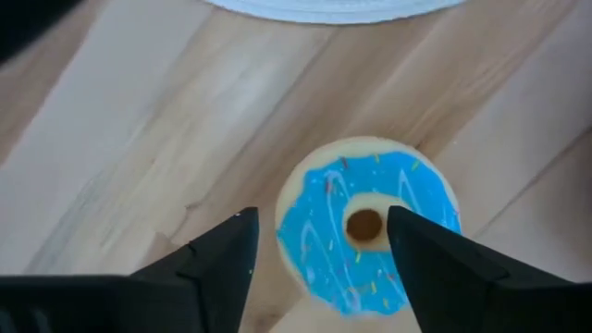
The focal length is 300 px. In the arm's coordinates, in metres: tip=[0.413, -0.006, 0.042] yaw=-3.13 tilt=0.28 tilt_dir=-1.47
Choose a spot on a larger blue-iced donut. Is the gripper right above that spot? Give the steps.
Larger blue-iced donut: at (365, 231)
Going straight down, the gripper lands at: (323, 213)
Offset right in the image ≈ 0.018 m
Offset up in the image ≈ -0.009 m
Image right, in the arm's axes = (cos(yaw), sin(yaw)) = (cos(-3.13), sin(-3.13)) = (-1.000, -0.012)
Image up, in the arm's axes = (-sin(yaw), cos(yaw)) = (0.012, -1.000)
Move = offset right × image right + offset up × image up = 0.018 × (-1.000, -0.012) + (-0.009) × (0.012, -1.000) = (-0.018, 0.009) m
Target = tip + move = (0.413, -0.006) + (-0.018, 0.009) = (0.395, 0.003) m
Distance to move = √((-0.018)² + 0.009²) = 0.02012 m
Lined up (within 0.02 m)? 0.02012 ≥ 0.02, so no
